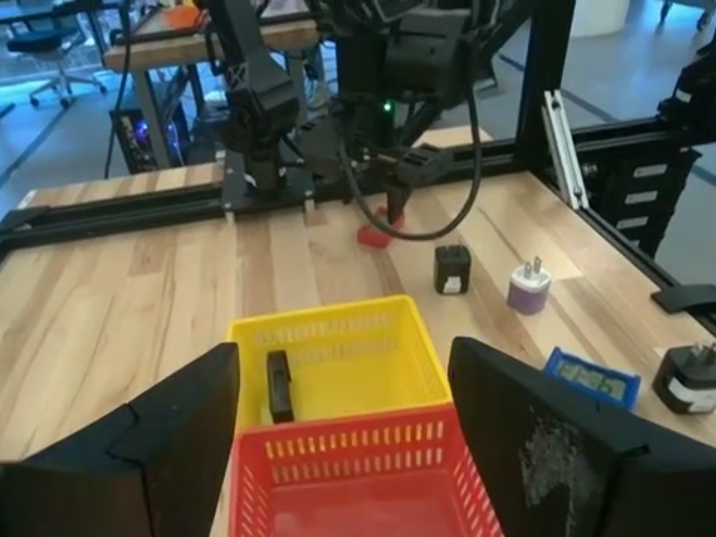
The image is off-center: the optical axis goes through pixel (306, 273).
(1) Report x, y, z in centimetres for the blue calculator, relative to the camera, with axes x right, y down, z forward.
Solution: (22.8, 8.5, 36.0)
